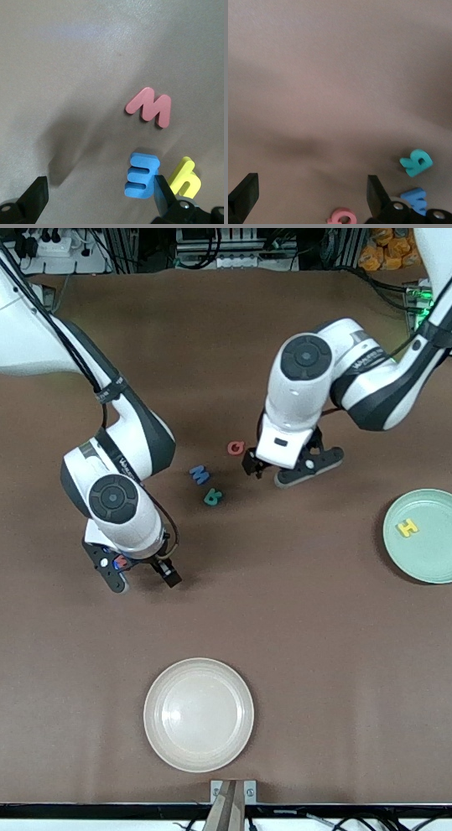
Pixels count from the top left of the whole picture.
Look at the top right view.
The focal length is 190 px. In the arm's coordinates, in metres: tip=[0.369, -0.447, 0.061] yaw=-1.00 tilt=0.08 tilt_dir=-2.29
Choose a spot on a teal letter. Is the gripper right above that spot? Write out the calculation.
Teal letter: pixel (416, 163)
Spot straight below the gripper: (315, 154)
Error right in the image ~ 0.128 m
Error up in the image ~ -0.015 m
Image right, in the arm's axes = (cos(yaw), sin(yaw)) = (cos(-1.00), sin(-1.00)) = (0.540, -0.841)
Image up, in the arm's axes = (-sin(yaw), cos(yaw)) = (0.841, 0.540)
Move = error right * image right + error up * image up = 0.128 * (0.540, -0.841) + (-0.015) * (0.841, 0.540) = (0.057, -0.116) m
Goal = tip + move = (0.369, -0.447) + (0.057, -0.116) = (0.426, -0.563) m
Distance to move = sqrt(0.057**2 + (-0.116)**2) = 0.129 m
Lined up (within 0.02 m)? 0.129 >= 0.02, so no
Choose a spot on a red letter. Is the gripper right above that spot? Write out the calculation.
Red letter: pixel (342, 218)
Spot straight below the gripper: (315, 154)
Error right in the image ~ 0.034 m
Error up in the image ~ -0.095 m
Image right, in the arm's axes = (cos(yaw), sin(yaw)) = (cos(-1.00), sin(-1.00)) = (0.540, -0.841)
Image up, in the arm's axes = (-sin(yaw), cos(yaw)) = (0.841, 0.540)
Move = error right * image right + error up * image up = 0.034 * (0.540, -0.841) + (-0.095) * (0.841, 0.540) = (-0.062, -0.080) m
Goal = tip + move = (0.369, -0.447) + (-0.062, -0.080) = (0.307, -0.527) m
Distance to move = sqrt((-0.062)**2 + (-0.080)**2) = 0.101 m
Lined up (within 0.02 m)? 0.101 >= 0.02, so no
